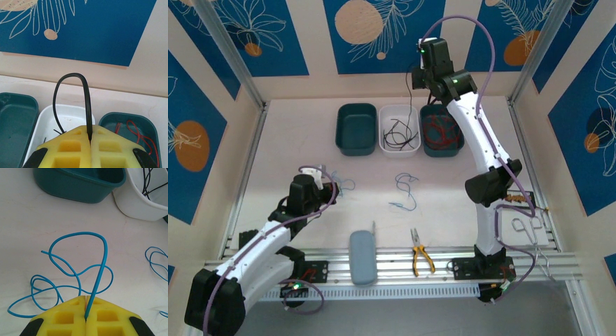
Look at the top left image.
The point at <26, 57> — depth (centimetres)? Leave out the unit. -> 45.5
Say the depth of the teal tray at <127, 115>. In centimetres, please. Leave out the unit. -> 39.9
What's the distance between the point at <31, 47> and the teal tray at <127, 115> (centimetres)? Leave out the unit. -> 34.8
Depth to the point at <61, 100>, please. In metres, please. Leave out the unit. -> 0.499
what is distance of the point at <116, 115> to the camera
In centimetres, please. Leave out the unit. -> 40.9
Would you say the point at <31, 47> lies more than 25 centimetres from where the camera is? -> yes
